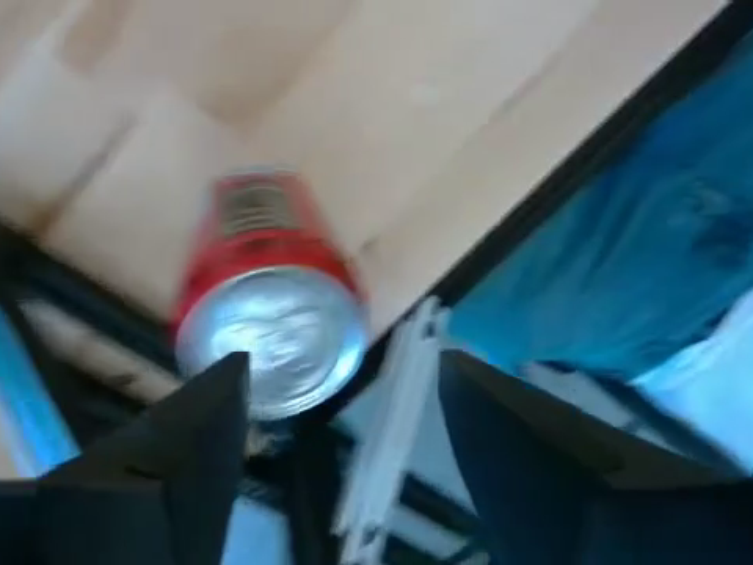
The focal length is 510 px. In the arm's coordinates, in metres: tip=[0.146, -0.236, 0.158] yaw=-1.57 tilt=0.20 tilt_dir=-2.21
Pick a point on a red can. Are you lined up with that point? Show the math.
Red can: at (265, 291)
Going straight down, the gripper lands at: (313, 283)
Error right in the picture ≈ -0.014 m
Error up in the picture ≈ -0.001 m
Picture right, in the arm's axes = (cos(yaw), sin(yaw)) = (cos(-1.57), sin(-1.57)) = (0.001, -1.000)
Picture up, in the arm's axes = (-sin(yaw), cos(yaw)) = (1.000, 0.001)
Move = error right × picture right + error up × picture up = -0.014 × (0.001, -1.000) + (-0.001) × (1.000, 0.001) = (-0.001, 0.014) m
New position = tip + move = (0.146, -0.236) + (-0.001, 0.014) = (0.145, -0.222) m
Length of the move = √((-0.001)² + 0.014²) = 0.014 m
Lined up (within 0.02 m)? 0.014 < 0.02, so yes
